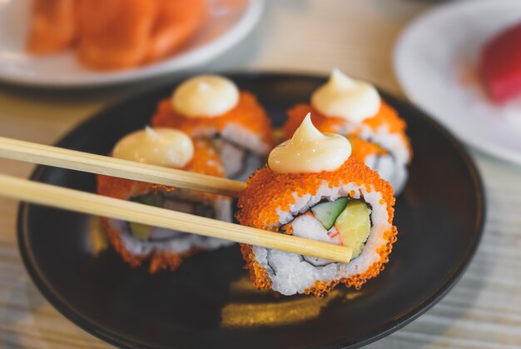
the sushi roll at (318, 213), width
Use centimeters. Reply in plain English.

The estimated width of the sushi roll at (318, 213) is 4.4 cm.

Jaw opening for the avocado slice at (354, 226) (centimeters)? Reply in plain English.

Width-wise, the avocado slice at (354, 226) comes in at 1.0 cm.

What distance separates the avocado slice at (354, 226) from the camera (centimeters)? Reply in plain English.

The range from the camera to the avocado slice at (354, 226) is 22.1 cm.

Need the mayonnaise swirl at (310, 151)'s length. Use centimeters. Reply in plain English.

The span of the mayonnaise swirl at (310, 151) along its longest direction is 2.3 cm.

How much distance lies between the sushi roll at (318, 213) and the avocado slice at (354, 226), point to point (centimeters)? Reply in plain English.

A string stretched from the sushi roll at (318, 213) to the avocado slice at (354, 226) would measure 1.1 cm.

